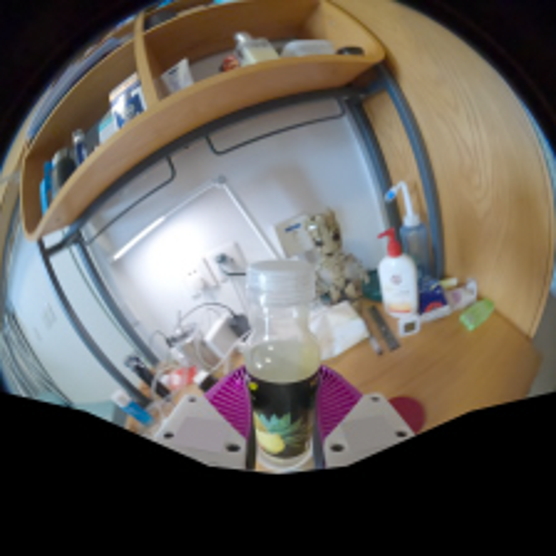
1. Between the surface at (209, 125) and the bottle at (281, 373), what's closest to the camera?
The bottle at (281, 373) is nearer.
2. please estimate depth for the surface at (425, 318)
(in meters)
Somewhere near 0.371 m.
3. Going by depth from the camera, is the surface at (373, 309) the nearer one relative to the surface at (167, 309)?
yes
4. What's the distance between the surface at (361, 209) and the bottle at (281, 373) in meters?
I'd say 0.576 m.
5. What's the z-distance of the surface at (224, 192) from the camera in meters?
The camera is 0.502 m from the surface at (224, 192).
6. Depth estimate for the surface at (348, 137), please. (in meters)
It's roughly 0.494 m from the lens.
